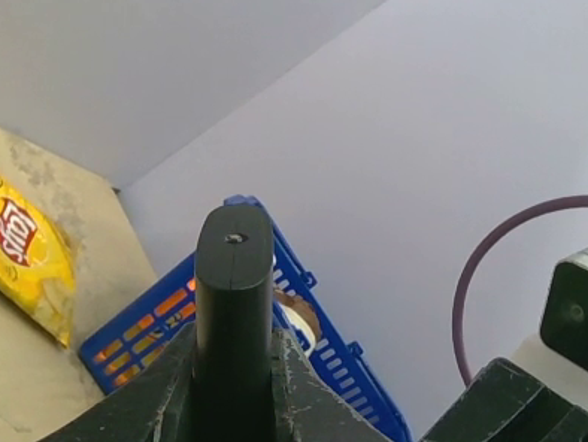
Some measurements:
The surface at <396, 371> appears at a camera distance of 0.825 metres.
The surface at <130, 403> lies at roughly 0.093 metres from the camera.
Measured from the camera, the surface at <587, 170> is 0.817 metres away.
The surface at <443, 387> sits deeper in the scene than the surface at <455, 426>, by 0.600 metres.
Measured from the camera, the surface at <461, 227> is 0.845 metres away.
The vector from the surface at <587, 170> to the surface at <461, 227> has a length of 0.183 metres.
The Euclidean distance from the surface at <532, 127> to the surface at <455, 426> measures 0.735 metres.
